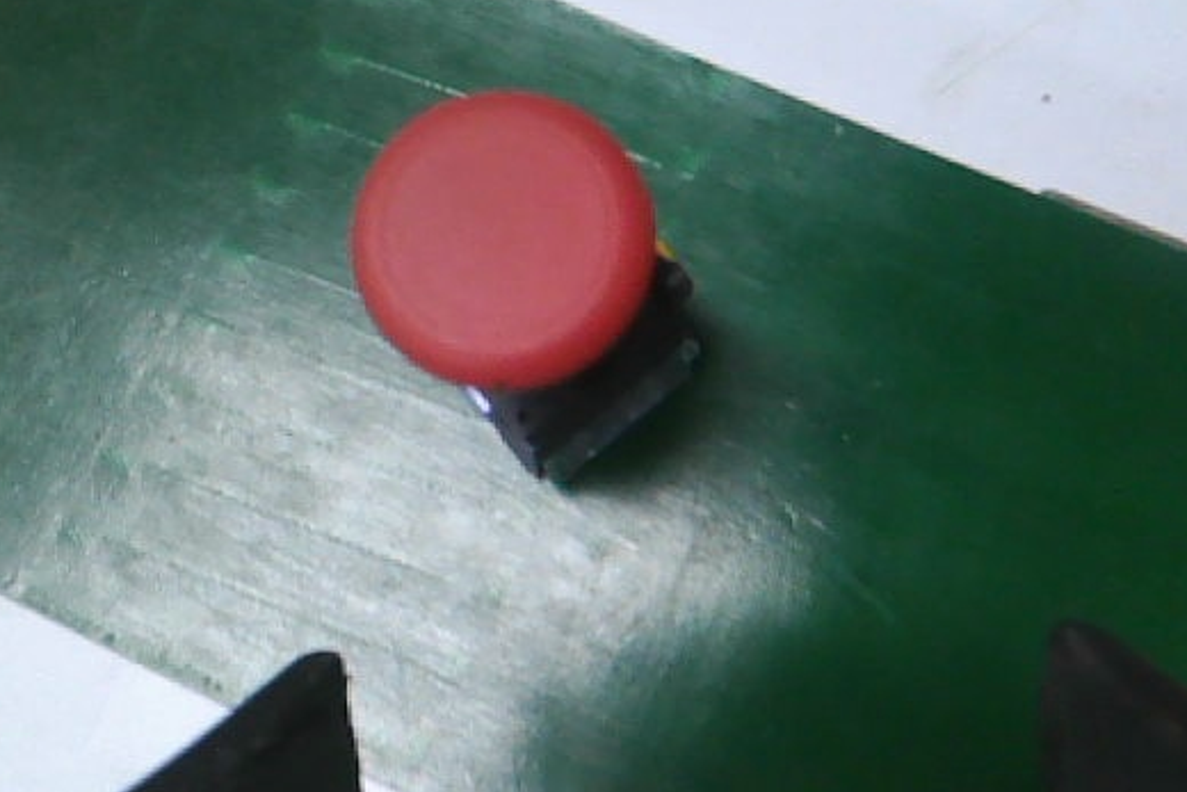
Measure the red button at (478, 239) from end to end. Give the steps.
Actual span ≈ 3.7 cm
Opposite edges: (352, 239), (653, 239)
Apparent span = 653 − 352 = 301 px
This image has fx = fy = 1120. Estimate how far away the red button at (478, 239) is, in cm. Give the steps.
Distance = focal length × actual span ÷ apparent span = 1120 × 3.7 ÷ 301 = 13.8 cm
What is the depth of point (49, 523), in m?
0.210
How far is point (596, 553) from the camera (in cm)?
20.6
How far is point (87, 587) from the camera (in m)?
0.207
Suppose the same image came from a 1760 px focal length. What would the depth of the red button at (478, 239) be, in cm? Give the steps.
Distance = focal length × actual span ÷ apparent span = 1760 × 3.7 ÷ 301 = 21.6 cm
